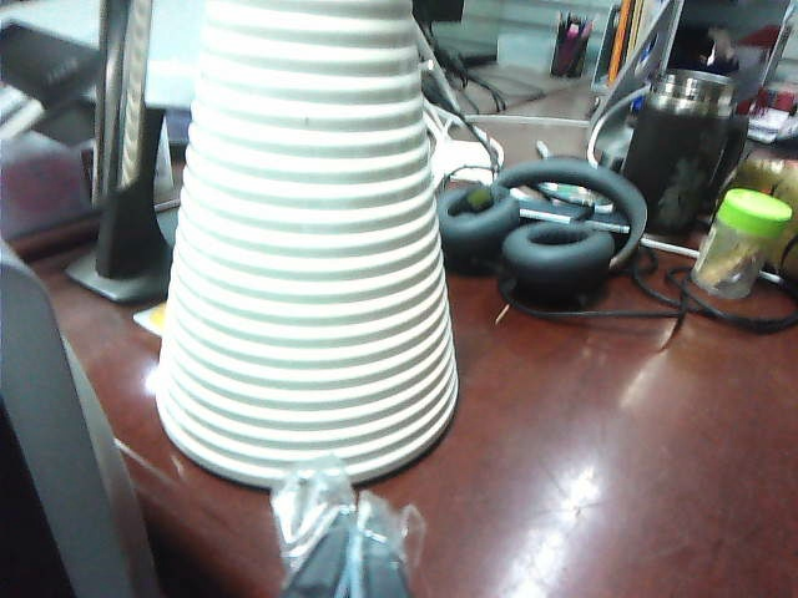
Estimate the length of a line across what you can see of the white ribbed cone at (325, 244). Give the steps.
Real size: about 12.4 cm
Opposite edges: (176, 244), (440, 244)
Size in pixels = 440 - 176 = 264 px
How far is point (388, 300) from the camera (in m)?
0.257
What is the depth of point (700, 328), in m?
0.435
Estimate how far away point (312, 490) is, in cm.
26.3
